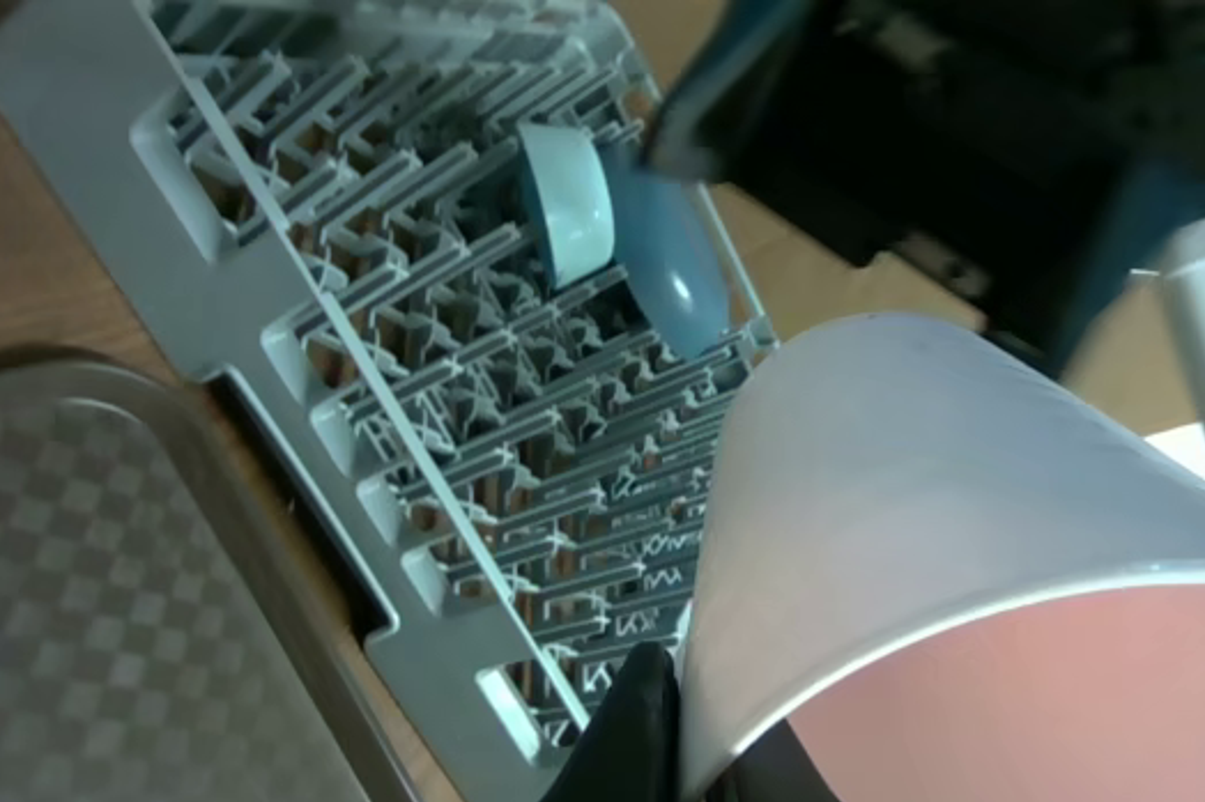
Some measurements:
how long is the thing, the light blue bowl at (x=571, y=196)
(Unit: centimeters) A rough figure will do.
approximately 10 cm

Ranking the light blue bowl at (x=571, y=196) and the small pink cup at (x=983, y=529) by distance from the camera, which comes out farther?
the light blue bowl

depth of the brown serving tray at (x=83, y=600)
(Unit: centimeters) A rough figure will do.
approximately 29 cm

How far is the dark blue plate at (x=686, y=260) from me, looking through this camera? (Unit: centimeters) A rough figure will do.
approximately 60 cm

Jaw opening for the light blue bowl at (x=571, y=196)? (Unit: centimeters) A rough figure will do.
approximately 6 cm

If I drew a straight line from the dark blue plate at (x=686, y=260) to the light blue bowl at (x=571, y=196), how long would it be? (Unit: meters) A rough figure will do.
approximately 0.13 m

